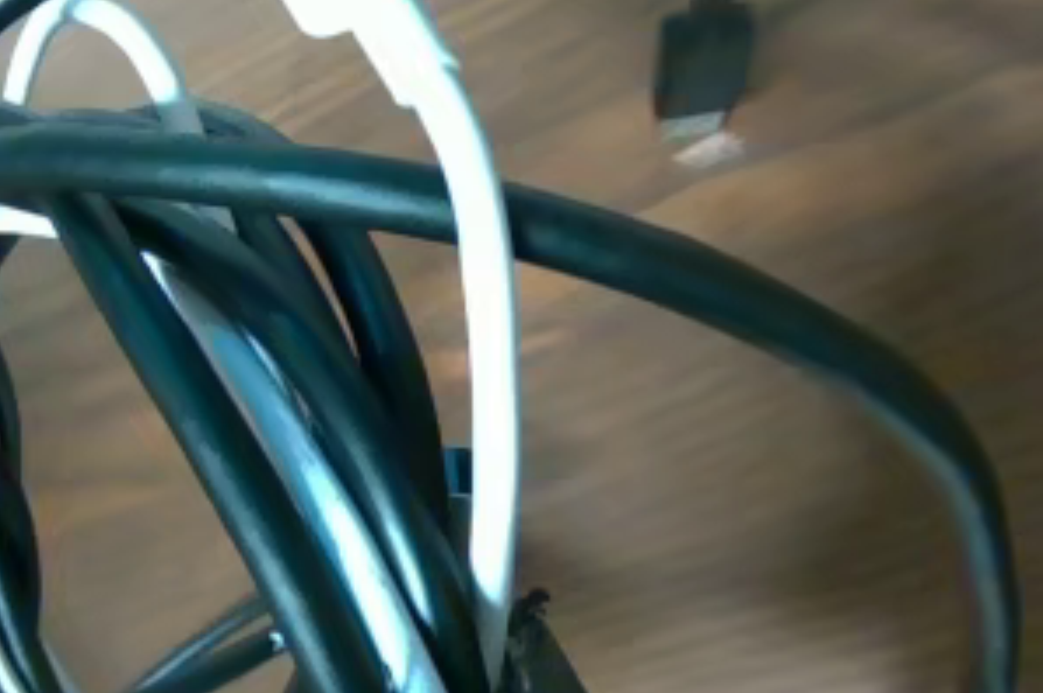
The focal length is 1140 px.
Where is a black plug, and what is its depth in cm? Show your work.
Position in the image: (701, 82)
Edges: (656, 67), (746, 75)
Apparent size = √((746 - 656)² + (75 - 67)²) = 90 px
Physical size ≈ 1.8 cm
Distance from the camera = focal length × physical size / apparent size = 1140 × 1.8 / 90 = 22.8 cm
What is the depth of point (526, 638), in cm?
8.6
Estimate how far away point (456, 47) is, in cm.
26.0
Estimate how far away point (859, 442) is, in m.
0.19
